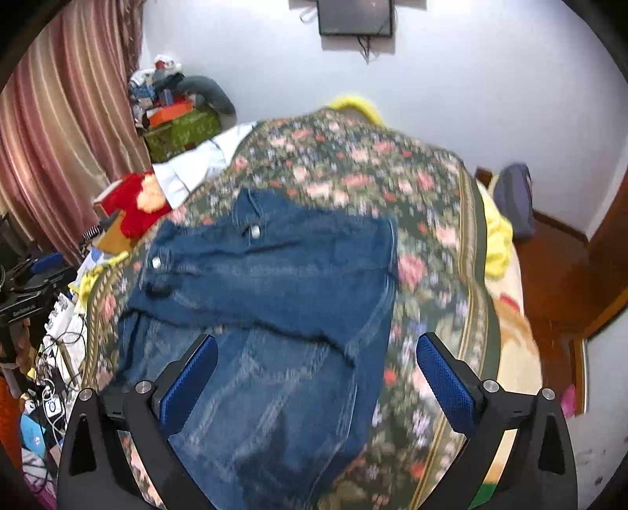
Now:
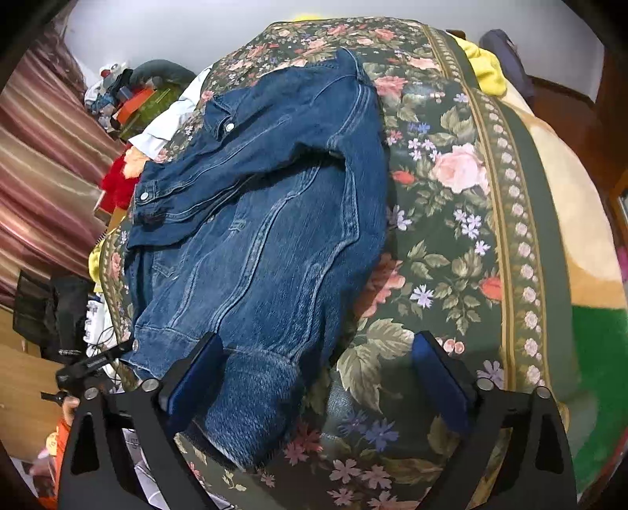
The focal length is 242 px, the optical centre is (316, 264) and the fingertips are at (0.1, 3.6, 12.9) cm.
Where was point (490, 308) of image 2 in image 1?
[411, 482]
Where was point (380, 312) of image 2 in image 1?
[347, 478]
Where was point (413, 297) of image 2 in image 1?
[367, 471]
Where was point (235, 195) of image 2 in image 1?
[248, 326]
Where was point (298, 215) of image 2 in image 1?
[308, 398]
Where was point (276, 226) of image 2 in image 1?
[289, 402]
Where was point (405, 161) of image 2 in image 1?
[395, 359]
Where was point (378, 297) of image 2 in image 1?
[347, 470]
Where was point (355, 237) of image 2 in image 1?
[346, 437]
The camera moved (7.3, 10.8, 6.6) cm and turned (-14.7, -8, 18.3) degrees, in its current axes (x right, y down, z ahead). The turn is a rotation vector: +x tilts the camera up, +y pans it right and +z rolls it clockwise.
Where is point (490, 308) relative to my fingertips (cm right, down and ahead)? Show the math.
Match in image 1: (411, 482)
Lens distortion: too large to triangulate
Estimated depth ≈ 12.1 cm
Right of the camera ≈ 10.9 cm
Down from the camera ≈ 2.8 cm
Offset = (right, down, depth) − fingertips = (10.9, 2.8, 12.1) − (0.1, 3.6, 12.9) = (10.8, -0.8, -0.8) cm
Is that point where the fingertips would close? no
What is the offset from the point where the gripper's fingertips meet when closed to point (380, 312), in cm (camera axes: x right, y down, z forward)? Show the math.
Match in image 1: (347, 478)
Lens distortion: too large to triangulate
Estimated depth ≈ 13.0 cm
Right of the camera ≈ 3.6 cm
Down from the camera ≈ 2.6 cm
Offset = (right, down, depth) − fingertips = (3.6, 2.6, 13.0) − (0.1, 3.6, 12.9) = (3.5, -1.0, 0.1) cm
Is that point where the fingertips would close? maybe
